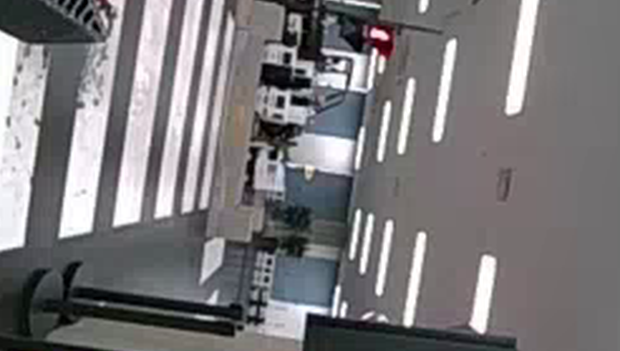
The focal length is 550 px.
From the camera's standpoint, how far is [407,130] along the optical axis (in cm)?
818.5

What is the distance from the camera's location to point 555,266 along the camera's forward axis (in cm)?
320.3

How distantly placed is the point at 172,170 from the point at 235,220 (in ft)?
8.072

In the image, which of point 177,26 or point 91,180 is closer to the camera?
point 91,180

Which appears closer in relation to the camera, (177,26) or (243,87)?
(177,26)

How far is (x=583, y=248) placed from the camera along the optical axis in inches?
116.17

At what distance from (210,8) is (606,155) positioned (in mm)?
3518

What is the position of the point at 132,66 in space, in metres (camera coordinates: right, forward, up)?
(-1.005, 3.108, 0.612)

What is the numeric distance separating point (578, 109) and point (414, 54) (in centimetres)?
547.7

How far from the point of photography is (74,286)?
8.519 ft

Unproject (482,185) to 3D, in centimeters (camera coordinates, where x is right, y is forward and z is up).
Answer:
(146.9, 466.0, -8.9)

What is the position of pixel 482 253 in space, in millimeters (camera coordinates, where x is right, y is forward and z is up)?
(1402, 4415, -638)

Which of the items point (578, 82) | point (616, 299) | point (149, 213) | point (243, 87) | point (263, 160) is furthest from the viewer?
point (263, 160)

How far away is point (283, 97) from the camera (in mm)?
8565

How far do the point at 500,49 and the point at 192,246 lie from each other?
3516mm

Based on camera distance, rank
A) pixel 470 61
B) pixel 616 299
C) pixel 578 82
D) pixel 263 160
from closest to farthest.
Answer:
pixel 616 299
pixel 578 82
pixel 470 61
pixel 263 160

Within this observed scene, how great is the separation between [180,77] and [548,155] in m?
2.699

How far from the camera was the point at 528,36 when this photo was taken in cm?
421.1

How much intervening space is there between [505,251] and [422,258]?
227.1cm

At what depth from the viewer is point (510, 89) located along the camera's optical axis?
4353 millimetres

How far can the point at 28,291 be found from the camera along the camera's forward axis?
2208 millimetres

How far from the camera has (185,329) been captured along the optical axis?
7.660ft

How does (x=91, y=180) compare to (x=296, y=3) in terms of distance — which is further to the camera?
(x=296, y=3)
